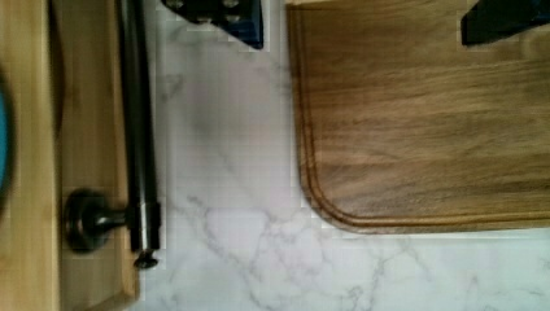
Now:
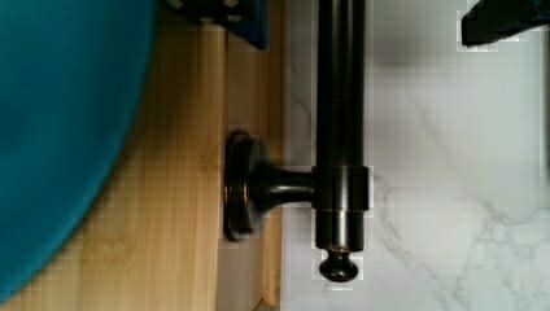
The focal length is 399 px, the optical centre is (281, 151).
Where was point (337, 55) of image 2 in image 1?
[135, 139]
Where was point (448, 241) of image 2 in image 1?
[245, 238]
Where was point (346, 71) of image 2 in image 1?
[141, 148]
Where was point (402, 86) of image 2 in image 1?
[211, 139]
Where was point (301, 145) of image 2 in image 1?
hidden
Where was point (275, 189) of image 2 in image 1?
[102, 221]
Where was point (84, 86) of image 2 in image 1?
out of view
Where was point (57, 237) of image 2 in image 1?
out of view
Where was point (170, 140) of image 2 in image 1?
[27, 203]
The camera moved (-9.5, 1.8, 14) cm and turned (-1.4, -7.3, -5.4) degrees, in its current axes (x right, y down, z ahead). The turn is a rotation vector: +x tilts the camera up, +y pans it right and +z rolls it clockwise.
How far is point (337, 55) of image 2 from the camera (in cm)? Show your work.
Match in image 1: (135, 139)
Lens distortion: small
Without the rotation = (135, 139) rotated by (1.4, 7.3, 5.4) degrees = (192, 119)
Parallax in x = 192 − 337 = -145 px
Pixels from centre = 192 − 281 = -89 px
Depth = (focal length × move right − pixels from centre × move ahead) / parallax = (399 × (-9.5) − (-89) × 14) / (-145) = (-3790.5 − (-1246)) / (-145) = -2544.5 / (-145) = 17.5 cm
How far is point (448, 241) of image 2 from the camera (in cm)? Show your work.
Match in image 1: (245, 238)
Lens distortion: small
Without the rotation = (245, 238) rotated by (1.4, 7.3, 5.4) degrees = (288, 226)
Parallax in x = 288 − 448 = -160 px
Pixels from centre = 288 − 281 = 7 px
Depth = (focal length × move right − pixels from centre × move ahead) / parallax = (399 × (-9.5) − 7 × 14) / (-160) = (-3790.5 − 98) / (-160) = -3888.5 / (-160) = 24.3 cm
